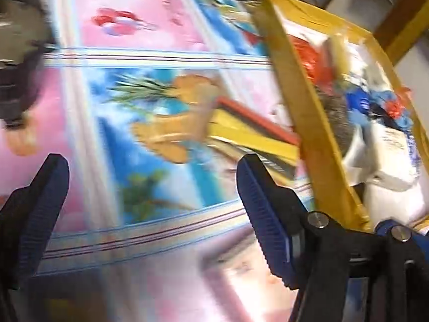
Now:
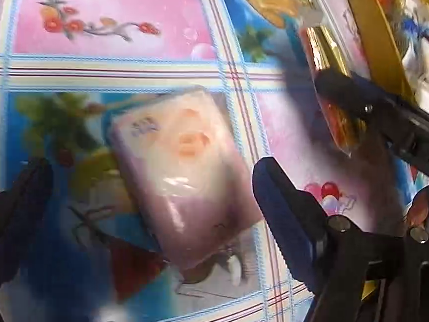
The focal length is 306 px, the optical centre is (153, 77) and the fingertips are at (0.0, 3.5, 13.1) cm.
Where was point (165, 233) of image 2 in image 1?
out of view
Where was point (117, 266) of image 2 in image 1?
out of view
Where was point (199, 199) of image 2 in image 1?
out of view
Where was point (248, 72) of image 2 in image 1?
[129, 236]
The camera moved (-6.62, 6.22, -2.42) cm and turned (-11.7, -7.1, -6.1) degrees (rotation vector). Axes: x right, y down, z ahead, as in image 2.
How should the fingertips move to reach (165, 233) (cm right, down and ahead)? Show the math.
Same point in image 1: out of view, so can't triangulate
Estimated depth: about 12.0 cm
Right of the camera: about 0.5 cm
Down from the camera: about 6.8 cm
From the fingertips = (right, down, depth) - fingertips = (0.5, 6.8, 12.0) - (0.0, 3.5, 13.1) = (0.5, 3.3, -1.1) cm
Is that point where the fingertips would close? no
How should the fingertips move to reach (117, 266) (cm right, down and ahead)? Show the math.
Same point in image 1: out of view, so can't triangulate
Estimated depth: about 12.4 cm
Right of the camera: about -1.7 cm
Down from the camera: about 8.9 cm
From the fingertips = (right, down, depth) - fingertips = (-1.7, 8.9, 12.4) - (0.0, 3.5, 13.1) = (-1.7, 5.4, -0.7) cm
Is that point where the fingertips would close? no
